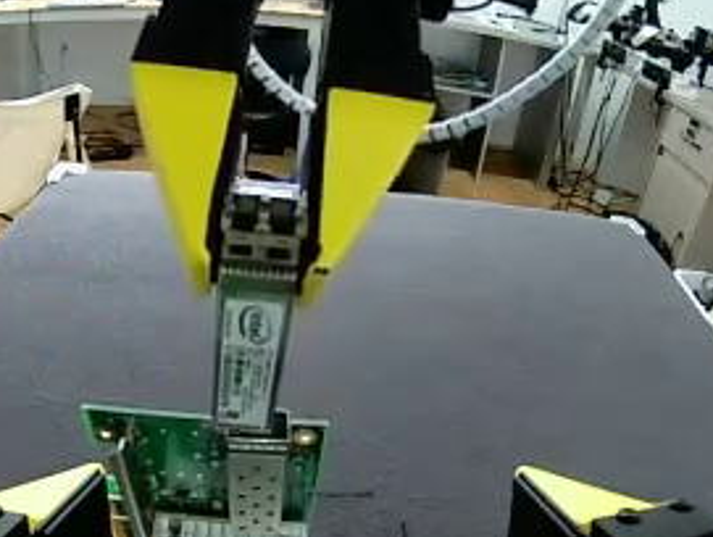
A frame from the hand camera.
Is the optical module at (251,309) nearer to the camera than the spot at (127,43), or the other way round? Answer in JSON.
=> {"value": "optical module at (251,309)"}
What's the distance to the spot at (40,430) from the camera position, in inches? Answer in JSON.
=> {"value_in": 11.0}
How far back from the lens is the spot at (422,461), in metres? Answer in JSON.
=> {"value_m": 0.310}
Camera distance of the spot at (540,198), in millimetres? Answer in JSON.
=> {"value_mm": 2668}
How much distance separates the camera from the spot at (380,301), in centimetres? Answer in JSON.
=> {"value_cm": 43.6}
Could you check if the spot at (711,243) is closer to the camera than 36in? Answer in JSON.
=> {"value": false}
